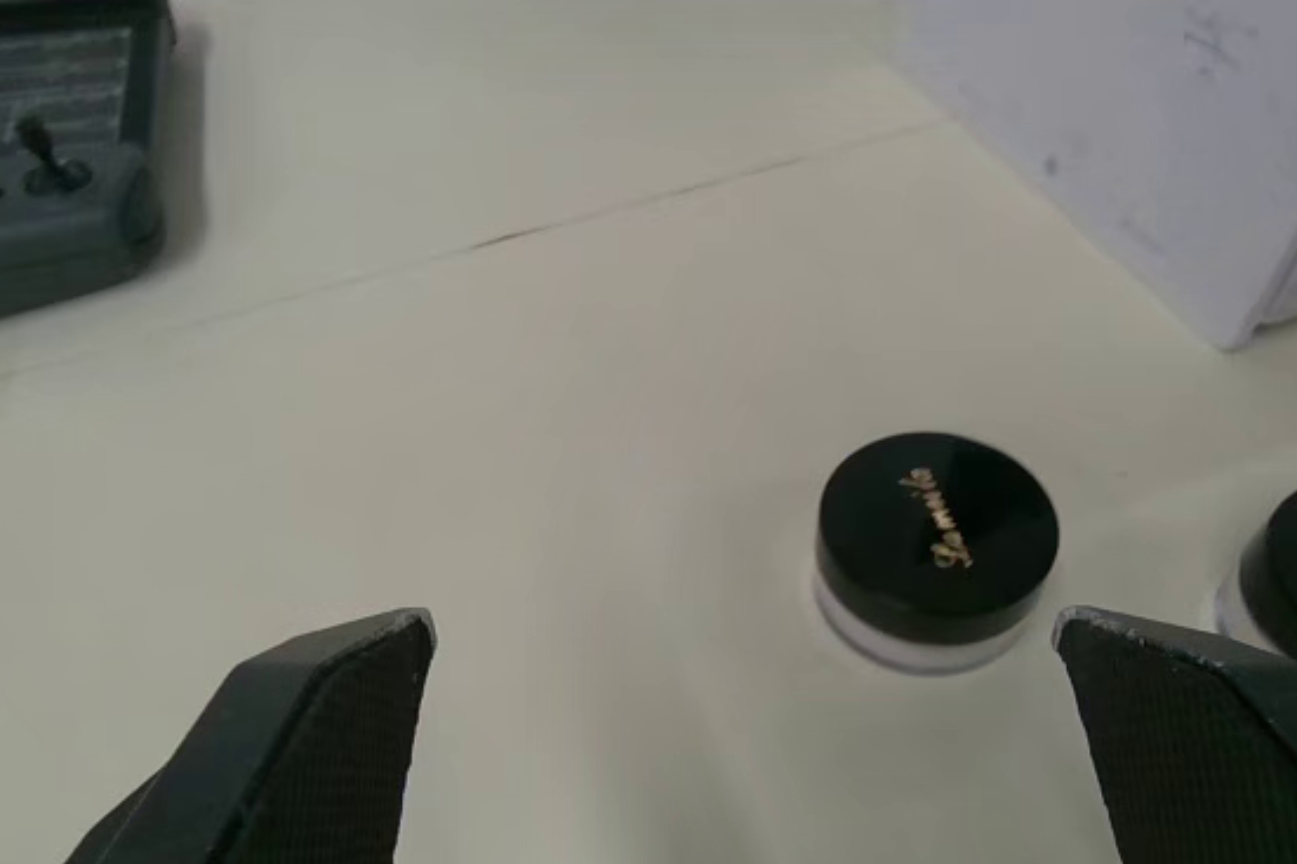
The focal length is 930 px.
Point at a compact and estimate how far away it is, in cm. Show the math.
Location: (935, 547)
Opposite edges: (822, 502), (1035, 601)
Size in the image = √((1035 − 822)² + (601 − 502)²) = 235 px
Actual size ≈ 5.1 cm
Distance = focal length × actual size ÷ size in the image = 930 × 5.1 ÷ 235 = 20.2 cm
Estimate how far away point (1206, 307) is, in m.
0.273
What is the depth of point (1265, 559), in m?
0.196
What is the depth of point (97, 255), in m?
0.306
